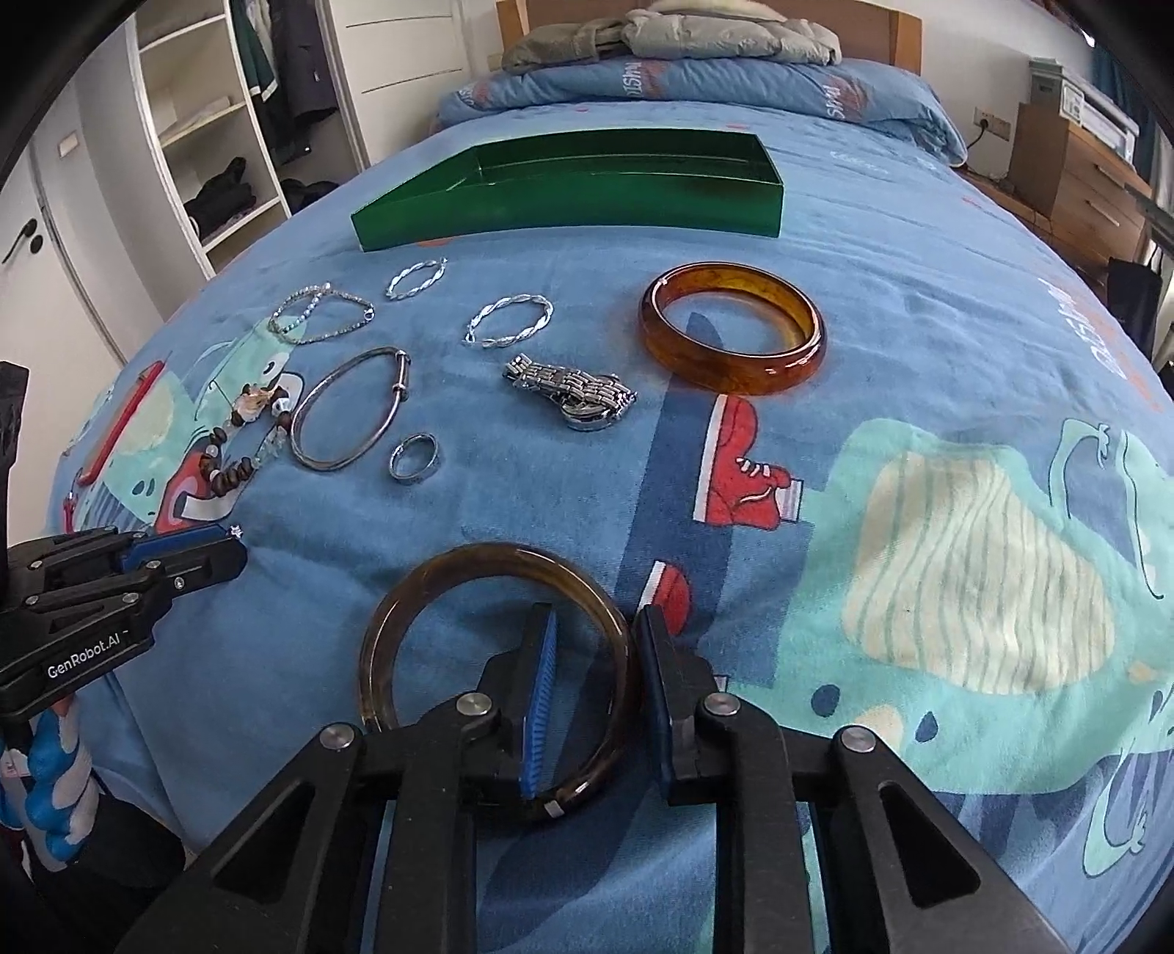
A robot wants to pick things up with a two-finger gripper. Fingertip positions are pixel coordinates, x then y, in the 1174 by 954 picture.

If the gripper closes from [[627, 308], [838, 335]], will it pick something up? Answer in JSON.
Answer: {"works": true}

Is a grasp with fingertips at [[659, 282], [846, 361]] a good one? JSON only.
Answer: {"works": true}

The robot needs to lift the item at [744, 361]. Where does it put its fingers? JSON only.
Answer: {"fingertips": [[622, 312], [843, 342]]}

